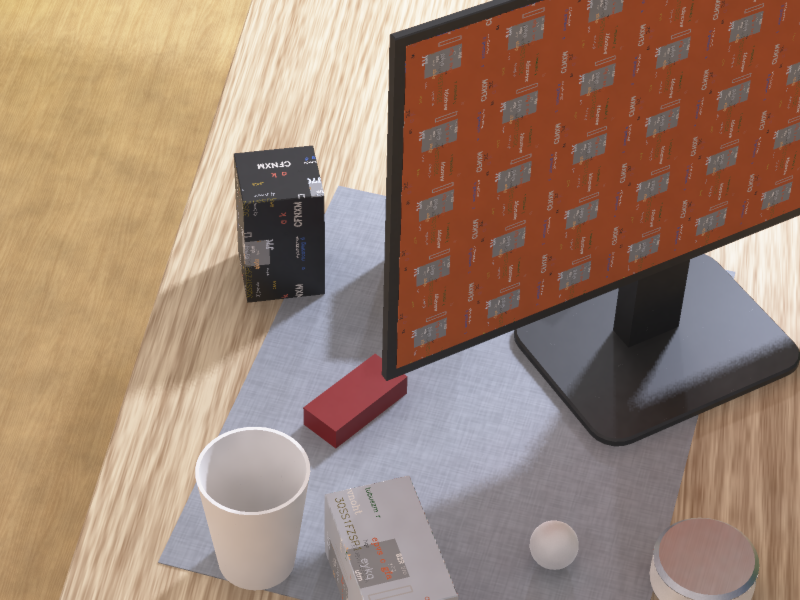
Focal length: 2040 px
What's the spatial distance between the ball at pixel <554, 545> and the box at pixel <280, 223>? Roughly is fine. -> 0.4 m
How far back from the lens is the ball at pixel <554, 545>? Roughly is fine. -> 1.6 m
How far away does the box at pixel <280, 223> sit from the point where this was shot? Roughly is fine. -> 1.8 m
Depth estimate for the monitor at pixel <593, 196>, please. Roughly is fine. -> 1.6 m
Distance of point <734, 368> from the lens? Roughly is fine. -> 1.8 m
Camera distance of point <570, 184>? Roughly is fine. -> 1.6 m
